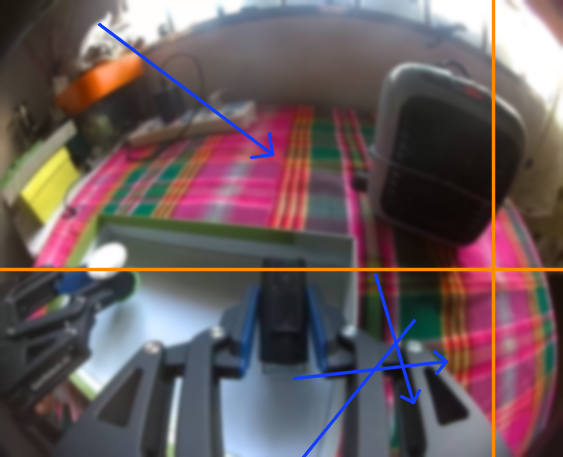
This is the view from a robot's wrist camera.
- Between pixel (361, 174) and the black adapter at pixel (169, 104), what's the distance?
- 332mm
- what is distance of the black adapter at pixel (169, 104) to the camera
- 289mm
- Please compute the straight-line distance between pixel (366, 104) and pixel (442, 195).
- 331mm
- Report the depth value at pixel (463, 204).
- 109mm
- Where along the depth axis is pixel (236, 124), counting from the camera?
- 295mm
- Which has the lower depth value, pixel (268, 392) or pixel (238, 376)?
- pixel (238, 376)
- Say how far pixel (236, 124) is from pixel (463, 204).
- 306mm
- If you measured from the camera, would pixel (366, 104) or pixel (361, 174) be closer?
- pixel (361, 174)
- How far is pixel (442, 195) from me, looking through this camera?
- 115mm
